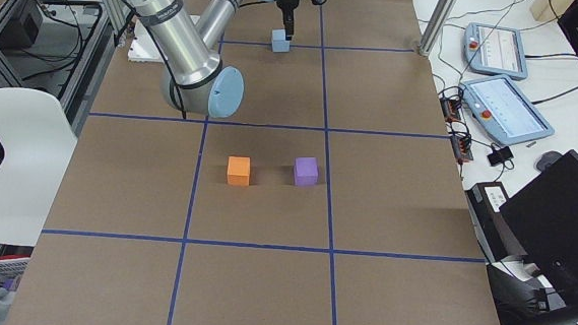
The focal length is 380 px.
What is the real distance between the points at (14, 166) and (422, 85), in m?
1.679
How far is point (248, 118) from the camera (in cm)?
126.1
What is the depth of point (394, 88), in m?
1.340
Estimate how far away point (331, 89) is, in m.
1.338
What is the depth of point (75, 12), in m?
2.714
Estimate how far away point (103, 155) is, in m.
1.173
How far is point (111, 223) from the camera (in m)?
1.046
